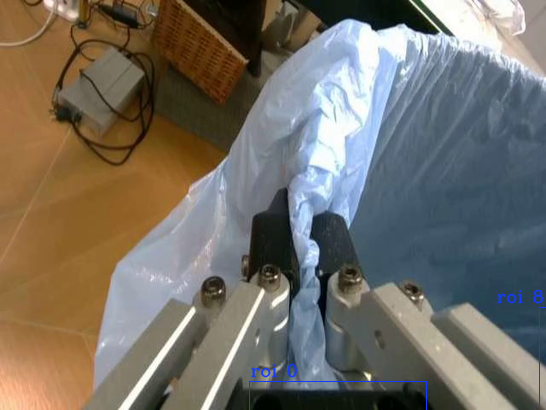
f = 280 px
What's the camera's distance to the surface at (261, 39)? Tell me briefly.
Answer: Estimated at 1102 mm.
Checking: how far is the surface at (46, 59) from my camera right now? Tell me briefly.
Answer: Somewhere near 827 mm.
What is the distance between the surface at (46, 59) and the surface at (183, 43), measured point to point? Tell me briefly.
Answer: Roughly 415 mm in a straight line.
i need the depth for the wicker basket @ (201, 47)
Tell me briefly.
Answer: 862 mm, roughly.
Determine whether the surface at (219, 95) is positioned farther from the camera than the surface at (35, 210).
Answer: yes
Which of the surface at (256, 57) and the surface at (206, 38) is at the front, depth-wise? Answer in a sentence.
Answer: That's the surface at (206, 38).
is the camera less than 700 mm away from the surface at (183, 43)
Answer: no
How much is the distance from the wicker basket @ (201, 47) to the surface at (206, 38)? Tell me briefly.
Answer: Estimated: 31 mm.
